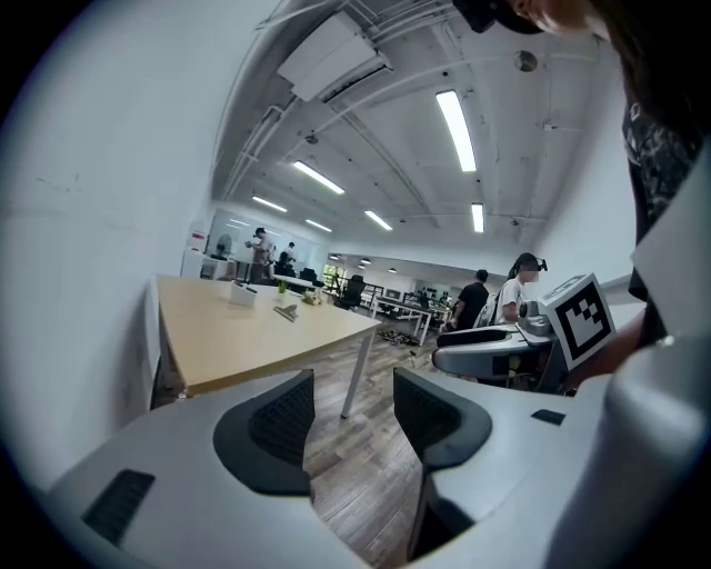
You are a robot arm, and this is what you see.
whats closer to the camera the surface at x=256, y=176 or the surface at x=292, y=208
The surface at x=256, y=176.
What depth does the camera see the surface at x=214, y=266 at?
266 cm.
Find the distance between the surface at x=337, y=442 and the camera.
82 cm.
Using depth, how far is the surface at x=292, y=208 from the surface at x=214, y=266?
378 cm.
